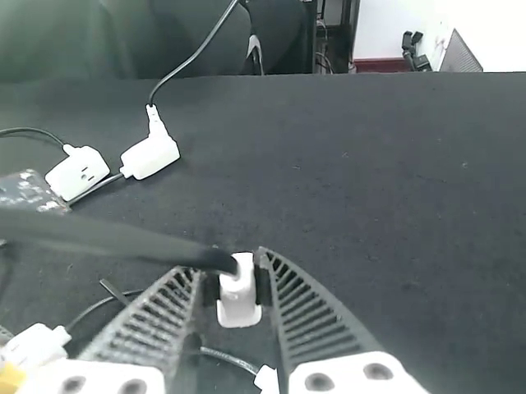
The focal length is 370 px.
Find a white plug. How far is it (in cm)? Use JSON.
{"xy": [79, 171], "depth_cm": 33.7}
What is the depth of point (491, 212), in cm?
27.6
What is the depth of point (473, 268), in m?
0.249
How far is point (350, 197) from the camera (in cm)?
30.1
